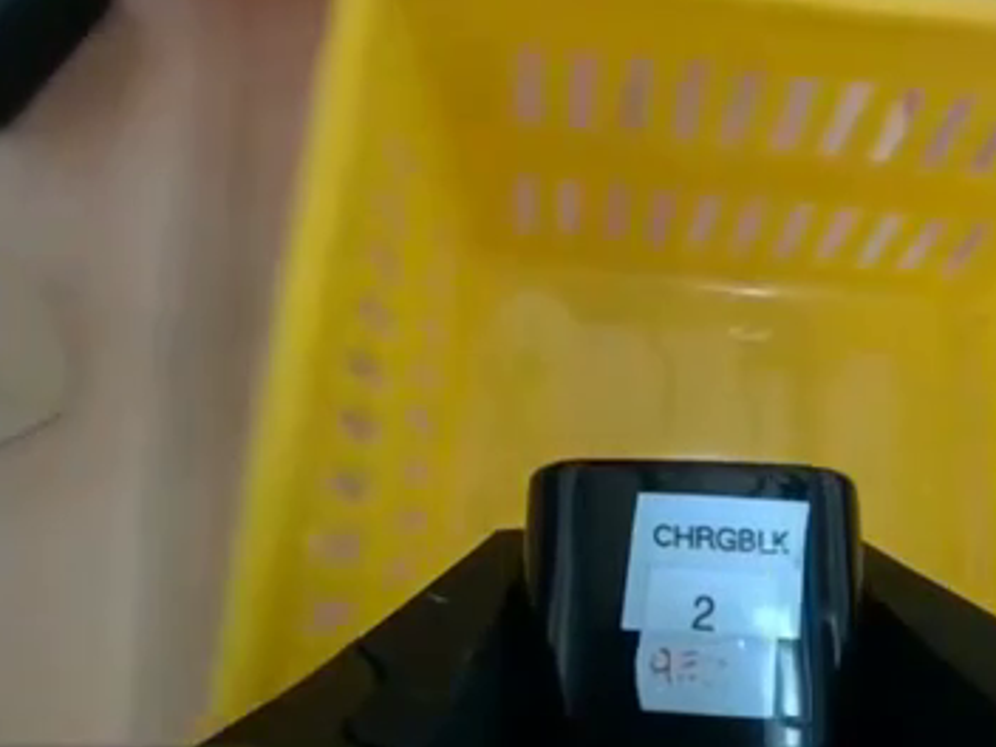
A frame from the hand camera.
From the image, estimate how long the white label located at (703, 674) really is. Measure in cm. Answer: About 1.2 cm
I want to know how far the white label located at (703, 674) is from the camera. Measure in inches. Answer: About 3.1 in
